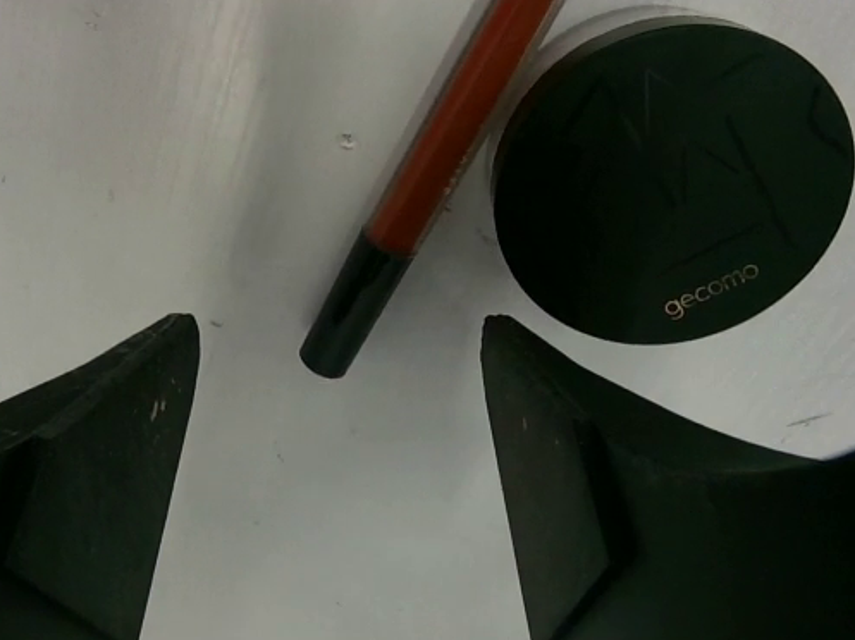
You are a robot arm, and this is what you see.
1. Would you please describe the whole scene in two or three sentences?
Two dark gripper jaws reach in from the lower corners over a pale, slightly marked surface. Between and beyond them lies a slim reddish-orange tube with a black end, running off the top edge of the photo. To its right is a round, dark container with "gecomo" printed on its lid.
2. What's the sideways correction so the jaws line up with the thin red stick at 437,157? (in inches)
0.8 right
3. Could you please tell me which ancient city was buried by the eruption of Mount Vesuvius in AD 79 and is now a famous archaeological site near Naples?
The city was Pompeii.
4. how far do the fingers have to go forward to get to the thin red stick at 437,157
(in inches) Digits only.
0.9
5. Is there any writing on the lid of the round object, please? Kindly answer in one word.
Yes
6. Sideways move to line up with the round dark compact at 675,178, please. (in inches)
2.4 right
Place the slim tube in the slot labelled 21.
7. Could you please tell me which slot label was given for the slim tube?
Slot 21
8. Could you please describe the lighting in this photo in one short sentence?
The lighting is rather dim and uneven, with soft shadows on the pale surface.
